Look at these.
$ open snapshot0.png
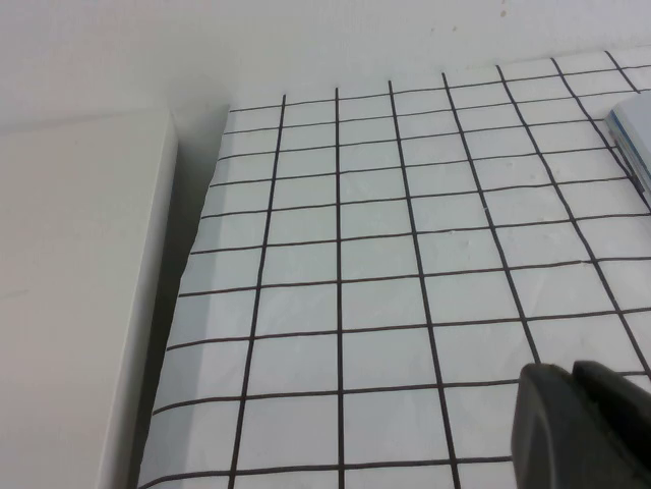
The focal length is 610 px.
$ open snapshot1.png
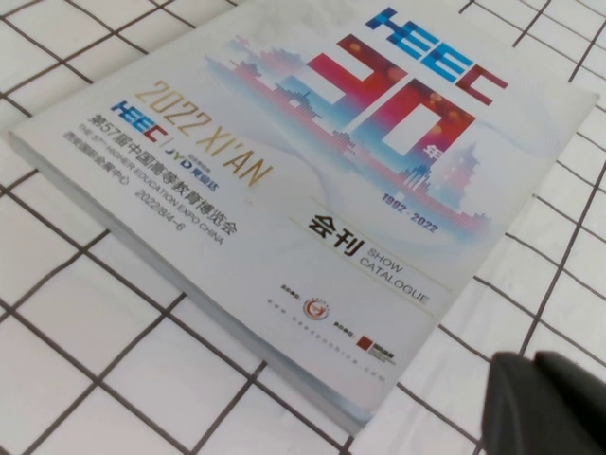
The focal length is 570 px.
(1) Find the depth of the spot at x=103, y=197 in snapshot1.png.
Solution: 0.266 m
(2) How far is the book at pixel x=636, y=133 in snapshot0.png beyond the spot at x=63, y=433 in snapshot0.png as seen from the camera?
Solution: 0.145 m
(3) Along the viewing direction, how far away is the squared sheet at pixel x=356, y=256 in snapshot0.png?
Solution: 0.385 m
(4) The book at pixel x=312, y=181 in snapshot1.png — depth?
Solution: 0.300 m
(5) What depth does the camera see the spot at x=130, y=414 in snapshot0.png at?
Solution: 0.330 m
